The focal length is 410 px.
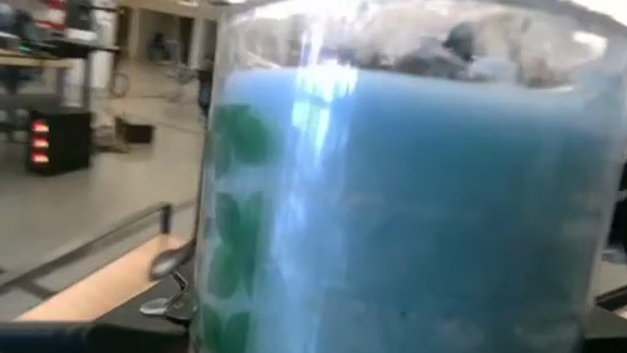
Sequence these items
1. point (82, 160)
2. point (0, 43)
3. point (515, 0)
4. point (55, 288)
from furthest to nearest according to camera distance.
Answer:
point (82, 160), point (0, 43), point (55, 288), point (515, 0)

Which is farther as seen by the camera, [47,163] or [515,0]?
[47,163]

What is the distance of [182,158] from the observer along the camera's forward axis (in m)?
4.091

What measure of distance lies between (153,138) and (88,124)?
130.5cm

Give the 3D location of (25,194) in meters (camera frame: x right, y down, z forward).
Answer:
(-1.956, 0.120, 2.692)

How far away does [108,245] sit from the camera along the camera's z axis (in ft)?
7.469

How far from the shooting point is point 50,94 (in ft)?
11.489

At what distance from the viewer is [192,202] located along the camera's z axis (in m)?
3.081

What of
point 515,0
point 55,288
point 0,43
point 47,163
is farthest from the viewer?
point 47,163

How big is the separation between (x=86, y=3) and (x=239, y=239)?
4480 millimetres

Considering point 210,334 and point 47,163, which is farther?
point 47,163

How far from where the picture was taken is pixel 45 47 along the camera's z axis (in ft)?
10.753

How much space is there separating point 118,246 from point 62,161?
131.6 cm

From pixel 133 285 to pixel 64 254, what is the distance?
2.178 metres

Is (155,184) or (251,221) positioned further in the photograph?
(155,184)

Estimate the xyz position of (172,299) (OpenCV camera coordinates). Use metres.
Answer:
(-0.023, 0.020, 0.066)

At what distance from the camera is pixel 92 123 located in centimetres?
333.0

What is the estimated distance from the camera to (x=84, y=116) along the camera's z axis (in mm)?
3239

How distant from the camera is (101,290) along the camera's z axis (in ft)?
0.951

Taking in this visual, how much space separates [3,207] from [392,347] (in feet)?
10.176

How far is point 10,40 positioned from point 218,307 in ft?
11.993

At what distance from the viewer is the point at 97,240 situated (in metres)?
2.295

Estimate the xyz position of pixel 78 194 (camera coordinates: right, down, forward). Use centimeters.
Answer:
(-168.2, 12.6, 285.3)
